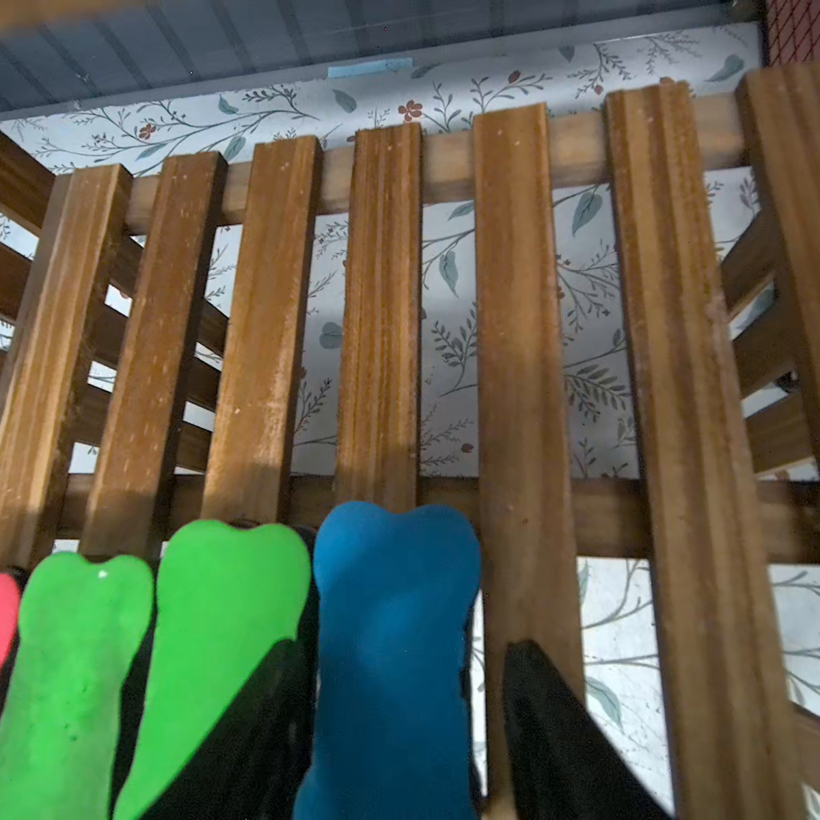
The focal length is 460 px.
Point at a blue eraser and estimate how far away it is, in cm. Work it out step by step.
Location: (389, 640)
Opposite edges: (319, 660), (468, 662)
Span in pixels = sqrt((468 - 319)**2 + (662 - 660)**2) = 149 px
True span ~ 3.2 cm
Distance = focal length * true span / span in pixels = 460 * 3.2 / 149 = 9.9 cm
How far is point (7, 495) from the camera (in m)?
0.150
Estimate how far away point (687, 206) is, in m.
0.132
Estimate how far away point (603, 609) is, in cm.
24.4
